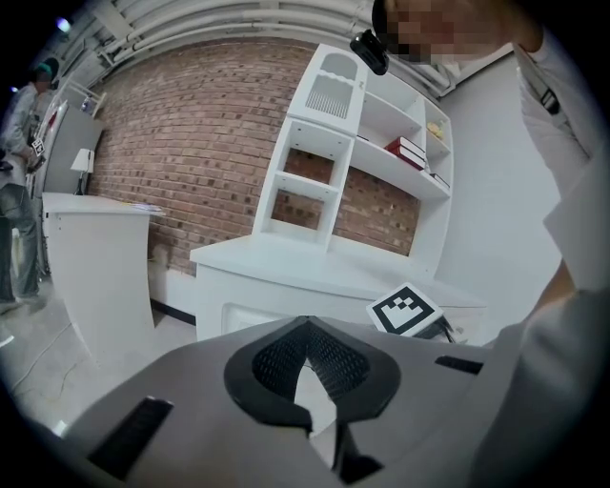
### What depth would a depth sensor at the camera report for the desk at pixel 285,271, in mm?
208

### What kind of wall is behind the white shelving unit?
It is a reddish-brown brick wall.

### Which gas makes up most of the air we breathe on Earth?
Nitrogen

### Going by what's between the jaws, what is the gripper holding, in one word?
Nothing

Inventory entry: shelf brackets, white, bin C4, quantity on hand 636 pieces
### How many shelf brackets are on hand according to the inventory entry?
636 pieces

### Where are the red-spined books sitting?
They are on a shelf of the white hutch above the desk.

